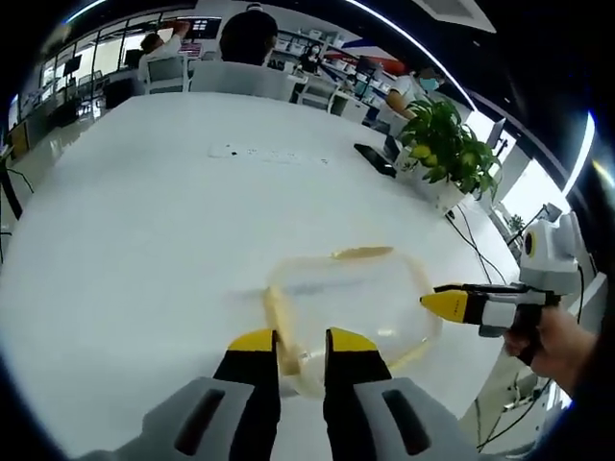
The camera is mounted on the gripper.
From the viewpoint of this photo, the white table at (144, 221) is 19.8 cm away.
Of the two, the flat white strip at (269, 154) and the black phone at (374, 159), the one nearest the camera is the flat white strip.
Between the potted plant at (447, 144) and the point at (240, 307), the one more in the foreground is the point at (240, 307).
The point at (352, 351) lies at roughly 8.5 cm from the camera.
